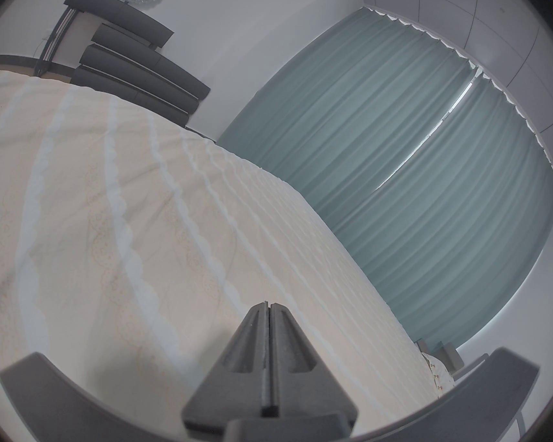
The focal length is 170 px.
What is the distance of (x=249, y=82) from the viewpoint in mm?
1485

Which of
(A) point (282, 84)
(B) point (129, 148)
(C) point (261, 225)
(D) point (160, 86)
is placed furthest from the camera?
(A) point (282, 84)

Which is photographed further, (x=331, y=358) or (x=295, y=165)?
(x=295, y=165)

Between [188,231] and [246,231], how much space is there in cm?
10.3

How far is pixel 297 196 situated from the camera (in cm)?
94.2

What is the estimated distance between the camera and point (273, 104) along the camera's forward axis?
5.151ft

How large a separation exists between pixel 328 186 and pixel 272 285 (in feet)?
4.22

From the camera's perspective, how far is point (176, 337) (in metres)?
0.09

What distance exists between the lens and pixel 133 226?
11.4 centimetres

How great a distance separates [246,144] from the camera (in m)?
1.72

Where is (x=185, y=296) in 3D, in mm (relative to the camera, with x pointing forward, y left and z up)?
(114, 71, -59)

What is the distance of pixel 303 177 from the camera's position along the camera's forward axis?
4.750 ft

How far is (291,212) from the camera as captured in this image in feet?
1.83

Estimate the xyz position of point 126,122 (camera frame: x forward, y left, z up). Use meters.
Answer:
(0.173, 0.223, 0.150)

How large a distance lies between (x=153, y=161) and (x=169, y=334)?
205 millimetres

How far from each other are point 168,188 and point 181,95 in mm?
1690

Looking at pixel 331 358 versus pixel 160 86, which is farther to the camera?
pixel 160 86

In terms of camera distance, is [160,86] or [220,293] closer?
[220,293]

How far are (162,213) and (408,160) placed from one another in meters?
1.56

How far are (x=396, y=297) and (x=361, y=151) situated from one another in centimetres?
121.3

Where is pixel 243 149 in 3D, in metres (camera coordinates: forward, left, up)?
(1.729, 0.351, 0.781)

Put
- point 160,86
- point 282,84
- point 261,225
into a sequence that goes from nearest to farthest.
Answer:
point 261,225 → point 160,86 → point 282,84

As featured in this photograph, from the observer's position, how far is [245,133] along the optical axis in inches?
67.80
